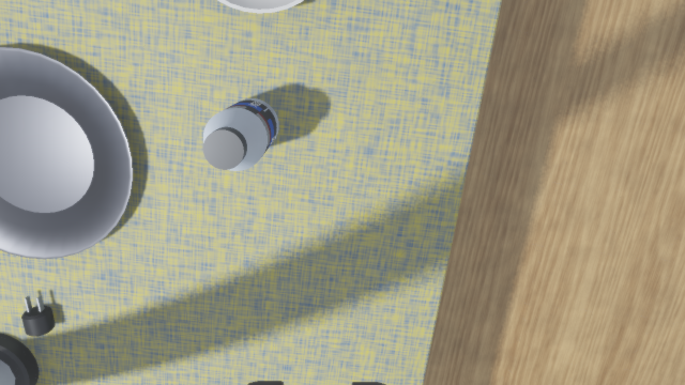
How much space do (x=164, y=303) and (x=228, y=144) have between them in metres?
0.254

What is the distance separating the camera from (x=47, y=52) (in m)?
0.447

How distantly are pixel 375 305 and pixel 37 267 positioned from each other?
0.360m

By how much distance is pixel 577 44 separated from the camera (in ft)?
3.413

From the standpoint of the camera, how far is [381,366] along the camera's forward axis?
1.783ft

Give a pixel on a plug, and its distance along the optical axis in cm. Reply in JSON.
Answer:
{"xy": [37, 318], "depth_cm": 50.3}

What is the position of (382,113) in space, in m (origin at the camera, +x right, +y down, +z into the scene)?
(0.038, -0.075, 0.460)

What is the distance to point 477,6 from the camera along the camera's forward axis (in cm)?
43.1

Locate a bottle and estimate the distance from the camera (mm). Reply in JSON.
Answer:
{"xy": [240, 135], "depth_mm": 359}

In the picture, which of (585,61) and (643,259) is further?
(643,259)

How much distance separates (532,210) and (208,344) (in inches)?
34.23

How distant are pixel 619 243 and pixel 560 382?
1.355 ft

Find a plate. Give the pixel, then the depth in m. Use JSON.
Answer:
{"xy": [57, 159], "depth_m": 0.473}

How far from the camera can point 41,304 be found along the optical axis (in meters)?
0.510

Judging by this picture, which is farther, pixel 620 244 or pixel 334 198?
pixel 620 244

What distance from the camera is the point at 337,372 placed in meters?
0.547

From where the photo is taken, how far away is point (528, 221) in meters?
1.162

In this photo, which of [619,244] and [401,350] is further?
[619,244]

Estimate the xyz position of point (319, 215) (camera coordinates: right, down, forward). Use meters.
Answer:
(-0.023, 0.023, 0.491)

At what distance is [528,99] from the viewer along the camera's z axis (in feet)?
3.531
